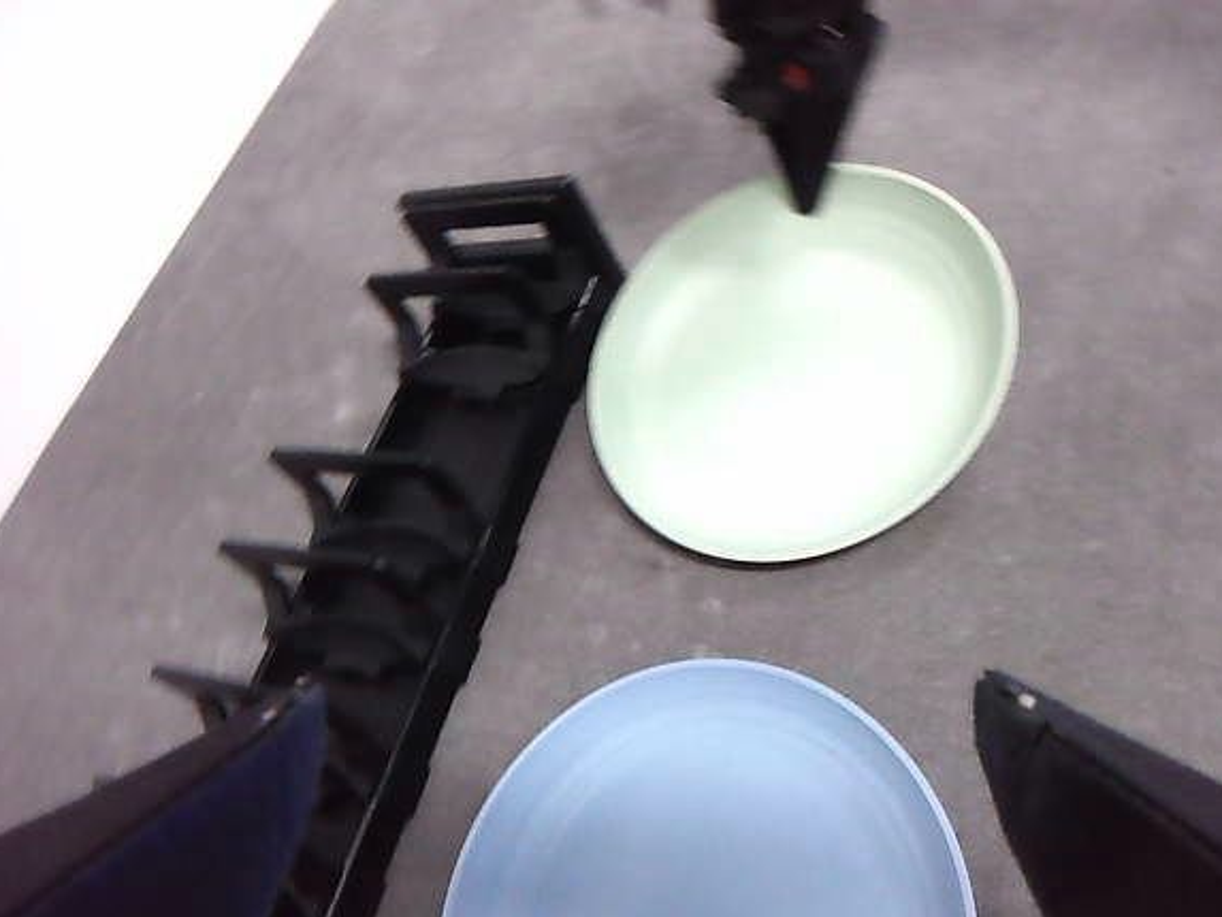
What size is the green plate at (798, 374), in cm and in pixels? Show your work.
Real size ≈ 20.5 cm
Edge pixels: (588, 408), (1015, 323)
Apparent size = √((1015 − 588)² + (408 − 323)²) = 435 px
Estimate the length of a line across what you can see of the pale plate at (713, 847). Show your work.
Real size ≈ 18.6 cm
Edge pixels: (468, 842), (954, 842)
Apparent size = 954 − 468 = 486 px
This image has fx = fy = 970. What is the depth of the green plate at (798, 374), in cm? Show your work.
Distance = focal length × real size / apparent size = 970 × 20.5 / 435 = 45.7 cm
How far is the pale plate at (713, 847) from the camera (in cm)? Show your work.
Distance = focal length × real size / apparent size = 970 × 18.6 / 486 = 37.1 cm
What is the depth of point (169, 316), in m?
0.737
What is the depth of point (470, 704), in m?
0.454
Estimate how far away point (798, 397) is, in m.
0.470
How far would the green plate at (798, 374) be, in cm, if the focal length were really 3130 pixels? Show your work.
Distance = focal length × real size / apparent size = 3130 × 20.5 / 435 = 147.5 cm
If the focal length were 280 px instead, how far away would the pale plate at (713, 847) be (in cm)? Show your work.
Distance = focal length × real size / apparent size = 280 × 18.6 / 486 = 10.7 cm
